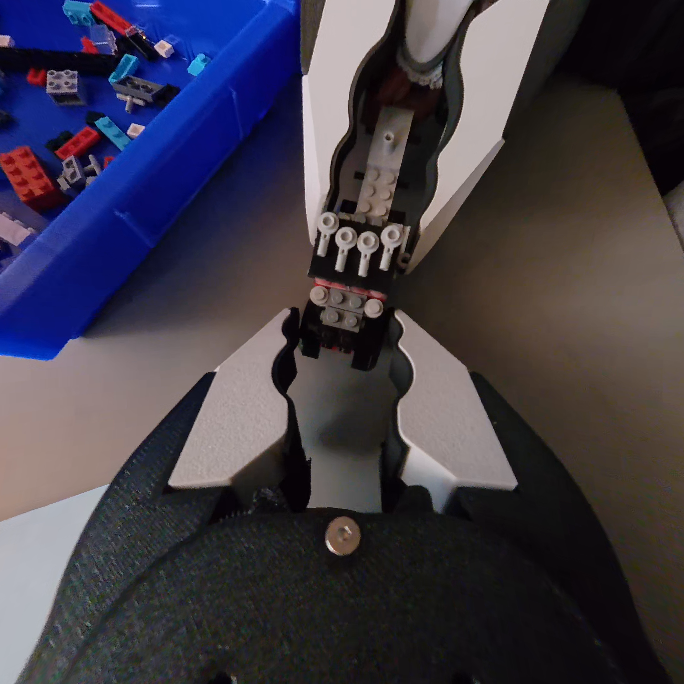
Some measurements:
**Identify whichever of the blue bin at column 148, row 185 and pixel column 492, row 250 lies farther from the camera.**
pixel column 492, row 250

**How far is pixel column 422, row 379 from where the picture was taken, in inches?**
3.5 inches

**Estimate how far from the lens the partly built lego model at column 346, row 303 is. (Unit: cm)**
11.8 centimeters

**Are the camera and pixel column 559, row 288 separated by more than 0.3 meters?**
no

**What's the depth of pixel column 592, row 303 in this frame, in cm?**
17.4 centimeters

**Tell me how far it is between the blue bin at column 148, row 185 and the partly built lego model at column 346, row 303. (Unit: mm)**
94 millimeters

